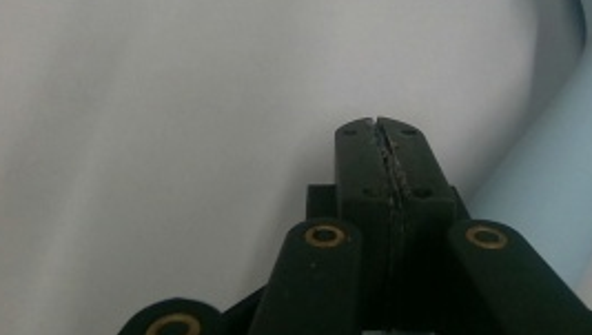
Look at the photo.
Which one is less deep in the scene, the surface at column 300, row 176 or the surface at column 411, row 311?

surface at column 411, row 311

How much distance separates the camera from the surface at column 138, row 296? (Unit: mm) Just the number.

114

Quick one: depth of the surface at column 448, row 298? (Unit: mm) Just the number.

72

What distance separates the surface at column 109, row 331 from the camera? (Unit: mm) Just the number.

113

How far is the surface at column 517, row 214 from me, looking through this camera? (Unit: mm) Just the number.

87

